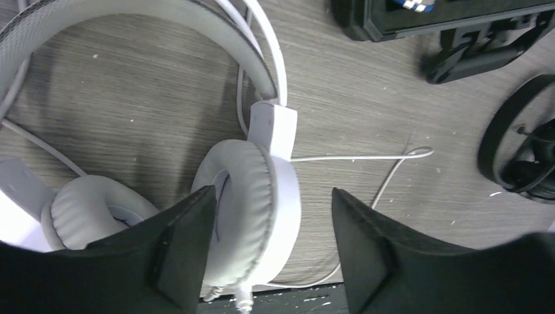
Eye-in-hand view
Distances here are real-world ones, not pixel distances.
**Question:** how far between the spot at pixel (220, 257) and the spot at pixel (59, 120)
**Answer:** It's about 13.8 cm.

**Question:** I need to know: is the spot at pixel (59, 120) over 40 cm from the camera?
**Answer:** No.

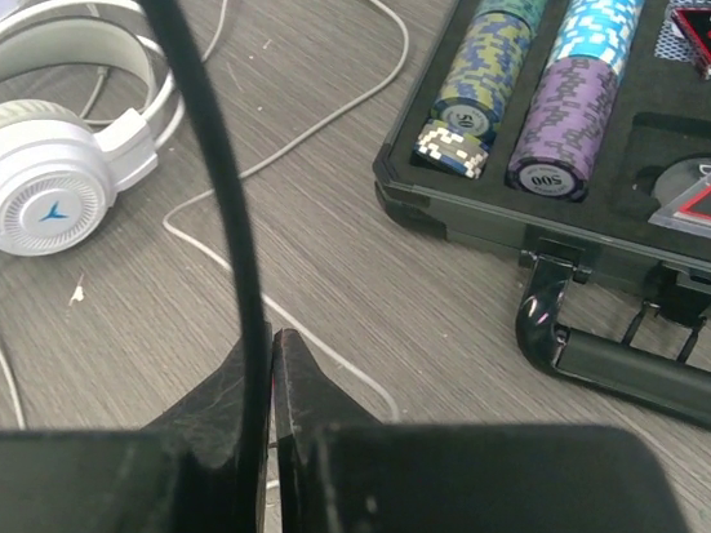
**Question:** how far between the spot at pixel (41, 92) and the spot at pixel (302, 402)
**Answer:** It's about 47.4 cm.

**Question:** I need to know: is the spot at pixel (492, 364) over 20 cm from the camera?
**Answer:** Yes.

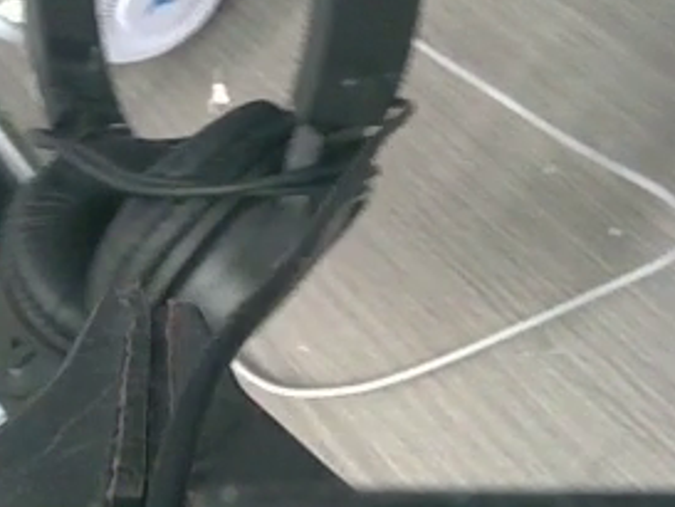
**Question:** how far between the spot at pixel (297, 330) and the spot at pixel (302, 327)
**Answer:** It's about 0.3 cm.

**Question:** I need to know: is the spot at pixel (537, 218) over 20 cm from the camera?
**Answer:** Yes.

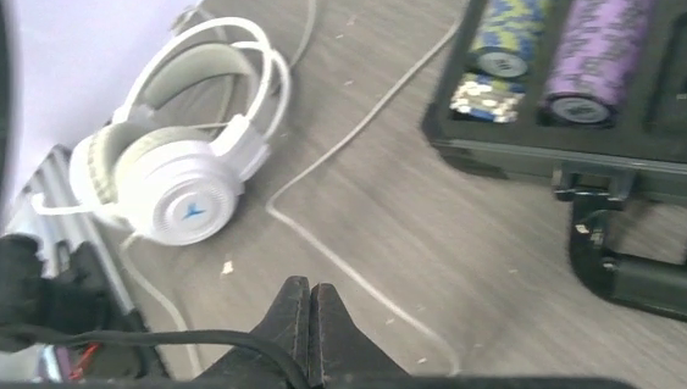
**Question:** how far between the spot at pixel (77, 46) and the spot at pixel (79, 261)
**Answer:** It's about 28.8 cm.

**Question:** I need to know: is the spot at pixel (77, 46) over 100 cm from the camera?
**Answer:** No.

